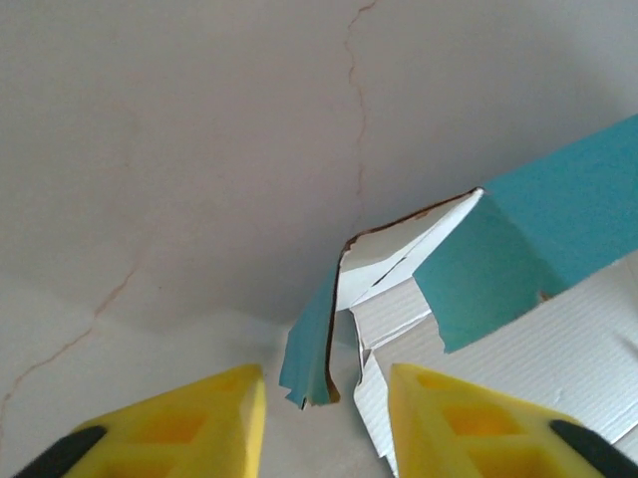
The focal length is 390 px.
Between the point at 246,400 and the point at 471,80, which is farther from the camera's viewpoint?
the point at 471,80

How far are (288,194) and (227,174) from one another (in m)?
0.032

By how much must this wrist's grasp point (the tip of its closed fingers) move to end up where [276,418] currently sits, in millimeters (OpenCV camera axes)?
(-22, 52, 95)

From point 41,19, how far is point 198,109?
0.076 metres

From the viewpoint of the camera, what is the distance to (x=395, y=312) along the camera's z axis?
0.213m

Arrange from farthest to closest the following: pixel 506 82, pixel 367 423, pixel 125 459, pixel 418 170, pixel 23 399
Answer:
pixel 506 82 > pixel 418 170 > pixel 367 423 > pixel 23 399 > pixel 125 459

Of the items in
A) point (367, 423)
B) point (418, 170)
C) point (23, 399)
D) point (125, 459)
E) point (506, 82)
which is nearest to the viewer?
point (125, 459)

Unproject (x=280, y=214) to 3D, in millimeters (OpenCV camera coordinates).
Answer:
(-20, -12, 199)

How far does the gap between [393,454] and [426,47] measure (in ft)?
0.766

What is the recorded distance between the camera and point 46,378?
0.528 feet

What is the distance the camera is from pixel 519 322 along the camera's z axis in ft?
0.781

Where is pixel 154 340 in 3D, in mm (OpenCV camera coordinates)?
(-74, 46, 175)

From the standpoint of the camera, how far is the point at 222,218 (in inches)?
7.46

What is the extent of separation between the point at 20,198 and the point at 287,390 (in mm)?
146

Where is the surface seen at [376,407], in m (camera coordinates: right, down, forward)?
(0.030, 0.089, 0.204)

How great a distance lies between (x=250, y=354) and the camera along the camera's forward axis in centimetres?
18.8

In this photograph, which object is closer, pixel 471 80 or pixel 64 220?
pixel 64 220

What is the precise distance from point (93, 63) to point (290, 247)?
4.92 inches

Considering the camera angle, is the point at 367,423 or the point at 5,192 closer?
the point at 5,192

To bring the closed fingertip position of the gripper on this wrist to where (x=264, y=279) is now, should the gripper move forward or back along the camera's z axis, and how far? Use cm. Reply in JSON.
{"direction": "forward", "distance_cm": 10.0}

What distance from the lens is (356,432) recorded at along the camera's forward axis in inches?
7.88

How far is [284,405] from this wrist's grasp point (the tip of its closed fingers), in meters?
0.109

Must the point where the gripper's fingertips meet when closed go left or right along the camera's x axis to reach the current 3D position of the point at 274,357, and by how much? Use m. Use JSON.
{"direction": "left", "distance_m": 0.024}

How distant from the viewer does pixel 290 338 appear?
0.180m

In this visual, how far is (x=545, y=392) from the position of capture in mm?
239

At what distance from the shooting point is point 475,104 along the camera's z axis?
0.244 meters

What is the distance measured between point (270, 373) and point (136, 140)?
12.7cm
